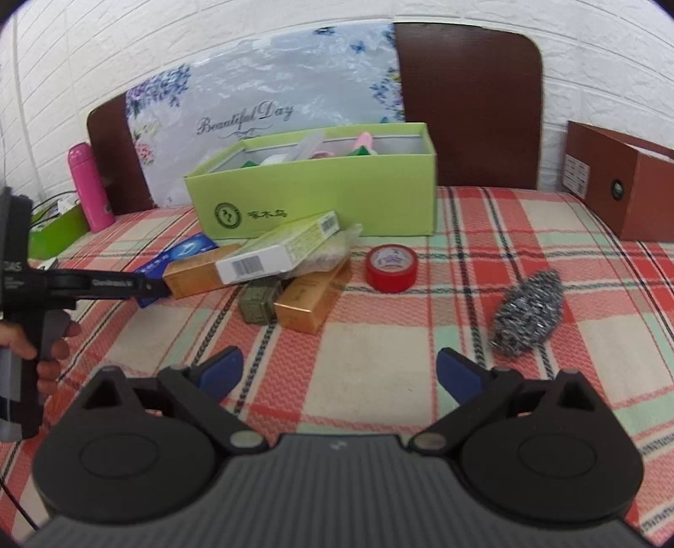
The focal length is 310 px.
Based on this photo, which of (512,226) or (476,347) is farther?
(512,226)

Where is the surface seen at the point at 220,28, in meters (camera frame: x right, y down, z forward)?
(-0.187, -0.391, 0.361)

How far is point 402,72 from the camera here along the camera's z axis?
0.35 m

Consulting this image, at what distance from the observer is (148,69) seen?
0.41 meters

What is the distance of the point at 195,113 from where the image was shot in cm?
42.9

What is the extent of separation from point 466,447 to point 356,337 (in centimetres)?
17.3

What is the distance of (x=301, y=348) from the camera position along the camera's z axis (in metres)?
0.22

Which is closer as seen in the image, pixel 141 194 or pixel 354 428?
pixel 354 428

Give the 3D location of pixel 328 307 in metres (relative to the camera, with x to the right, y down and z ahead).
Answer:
(-0.007, 0.028, 0.245)

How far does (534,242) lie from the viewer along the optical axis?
0.28 metres

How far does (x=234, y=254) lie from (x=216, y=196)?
134 millimetres

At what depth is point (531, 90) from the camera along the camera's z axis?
322mm

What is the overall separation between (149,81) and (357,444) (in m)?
0.61

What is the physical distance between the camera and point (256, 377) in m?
0.20

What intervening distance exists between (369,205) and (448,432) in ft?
0.88

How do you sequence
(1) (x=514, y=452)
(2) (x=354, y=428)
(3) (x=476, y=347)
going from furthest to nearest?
(3) (x=476, y=347), (2) (x=354, y=428), (1) (x=514, y=452)

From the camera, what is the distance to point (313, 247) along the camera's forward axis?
250 millimetres

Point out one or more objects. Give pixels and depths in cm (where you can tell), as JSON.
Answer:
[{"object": "flat blue medicine carton", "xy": [185, 253]}, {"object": "gold rectangular box", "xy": [198, 276], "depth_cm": 27.3}]
